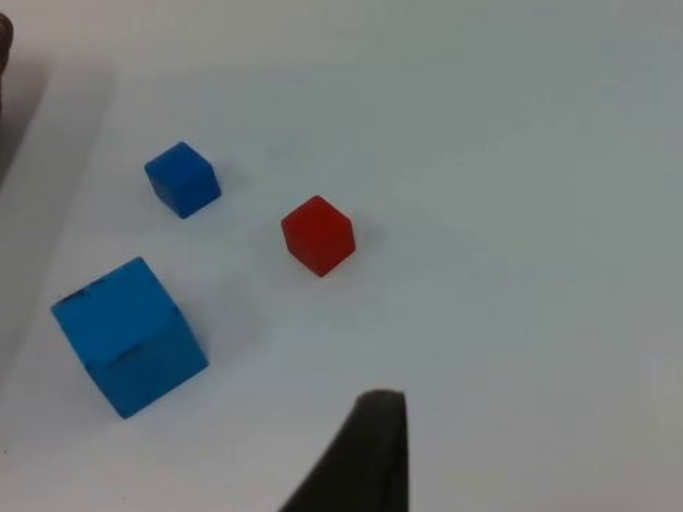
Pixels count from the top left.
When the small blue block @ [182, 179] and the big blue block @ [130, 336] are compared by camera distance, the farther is the small blue block.
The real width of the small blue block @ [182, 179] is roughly 0.039 metres.
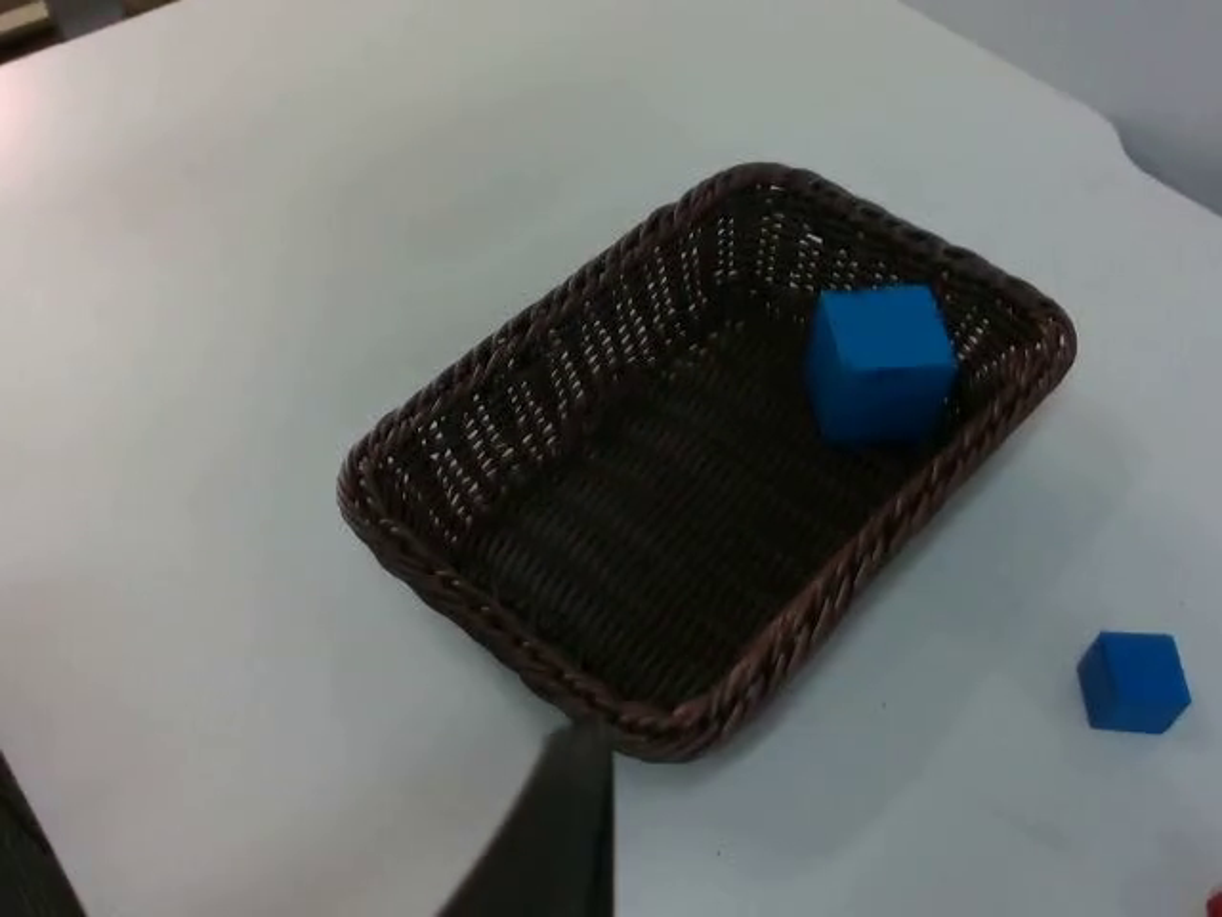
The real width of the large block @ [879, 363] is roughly 0.070 metres.
